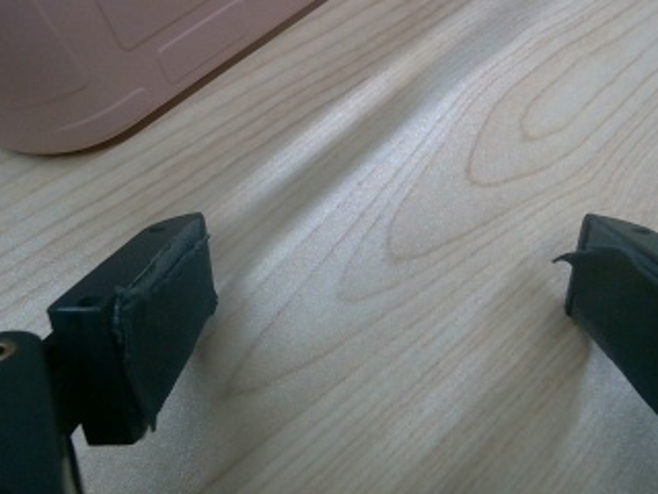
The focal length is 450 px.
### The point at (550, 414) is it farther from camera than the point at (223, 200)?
No.

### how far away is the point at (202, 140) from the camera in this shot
Depth: 4.8 inches.

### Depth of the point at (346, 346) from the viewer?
The camera is 3.8 inches from the point at (346, 346).

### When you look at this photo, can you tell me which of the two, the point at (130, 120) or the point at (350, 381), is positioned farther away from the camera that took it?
I think the point at (130, 120).

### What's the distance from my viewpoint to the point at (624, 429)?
Somewhere near 3.4 inches.

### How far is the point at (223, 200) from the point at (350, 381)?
Just about 2.2 inches.

